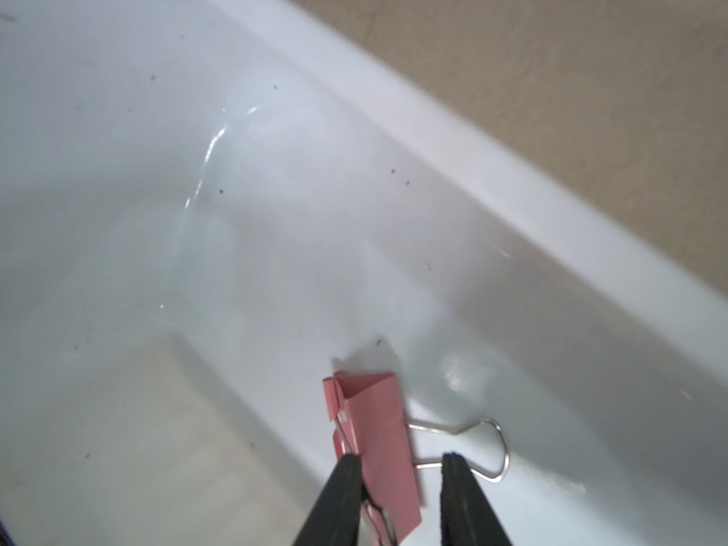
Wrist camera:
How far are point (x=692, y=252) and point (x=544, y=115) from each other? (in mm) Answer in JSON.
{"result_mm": 48}

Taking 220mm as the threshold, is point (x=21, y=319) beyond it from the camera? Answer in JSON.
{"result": false}

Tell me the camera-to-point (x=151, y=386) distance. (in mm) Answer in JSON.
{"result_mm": 159}

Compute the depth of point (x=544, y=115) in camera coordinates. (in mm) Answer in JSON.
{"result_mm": 88}

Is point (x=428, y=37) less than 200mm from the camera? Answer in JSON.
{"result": true}

